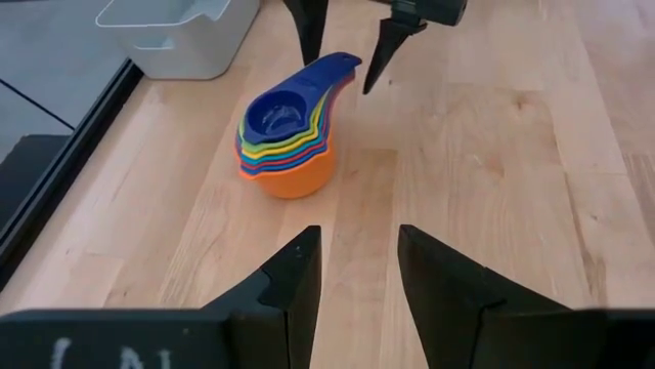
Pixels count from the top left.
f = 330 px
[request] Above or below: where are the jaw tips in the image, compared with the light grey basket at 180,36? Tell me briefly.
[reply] In the image, the jaw tips are below the light grey basket at 180,36.
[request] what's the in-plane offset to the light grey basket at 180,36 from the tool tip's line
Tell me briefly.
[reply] Move 17.6 centimeters left and 8.8 centimeters up.
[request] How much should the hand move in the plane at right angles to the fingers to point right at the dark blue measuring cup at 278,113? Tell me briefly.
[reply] About 5.5 centimeters left and 1.9 centimeters up.
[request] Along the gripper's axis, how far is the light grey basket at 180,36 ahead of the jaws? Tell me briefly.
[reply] Still 30.0 centimeters.
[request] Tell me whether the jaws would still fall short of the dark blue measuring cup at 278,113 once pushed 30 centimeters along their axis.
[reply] No.
